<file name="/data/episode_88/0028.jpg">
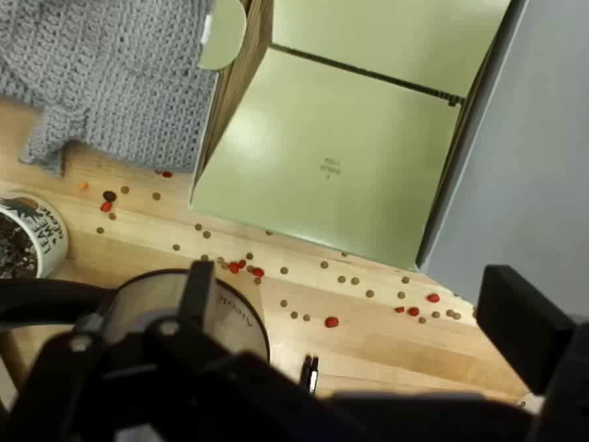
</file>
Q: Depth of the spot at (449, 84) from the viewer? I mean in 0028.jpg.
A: around 0.209 m
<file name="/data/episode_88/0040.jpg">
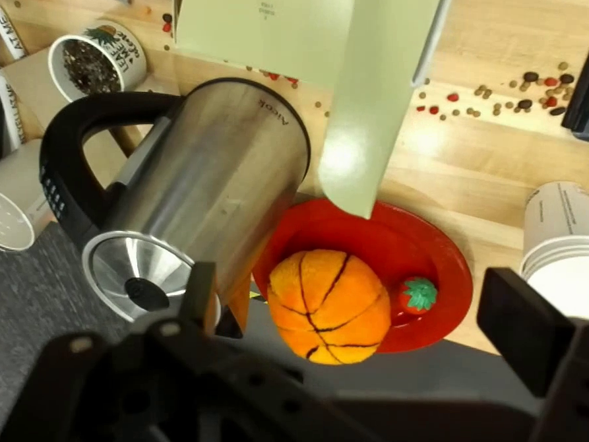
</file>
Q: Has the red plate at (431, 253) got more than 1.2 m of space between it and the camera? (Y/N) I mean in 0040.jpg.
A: N
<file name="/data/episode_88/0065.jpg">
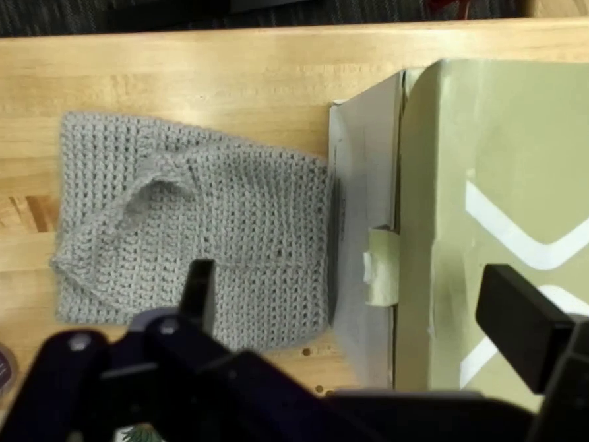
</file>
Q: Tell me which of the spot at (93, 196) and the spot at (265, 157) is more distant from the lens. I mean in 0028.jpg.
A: the spot at (93, 196)
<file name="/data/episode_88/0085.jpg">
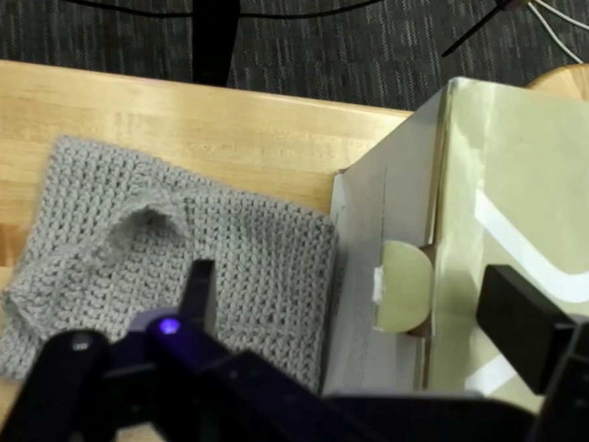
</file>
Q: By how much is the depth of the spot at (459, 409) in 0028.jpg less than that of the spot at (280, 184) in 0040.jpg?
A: 0.353 m
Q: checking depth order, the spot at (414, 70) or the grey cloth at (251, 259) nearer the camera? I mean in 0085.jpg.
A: the grey cloth at (251, 259)
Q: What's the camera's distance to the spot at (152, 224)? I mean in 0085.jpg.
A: around 0.271 m
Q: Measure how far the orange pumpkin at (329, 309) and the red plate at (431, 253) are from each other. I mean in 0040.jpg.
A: around 0.127 m
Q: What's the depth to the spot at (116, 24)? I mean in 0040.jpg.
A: around 0.468 m
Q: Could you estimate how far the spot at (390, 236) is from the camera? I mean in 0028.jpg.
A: around 0.225 m
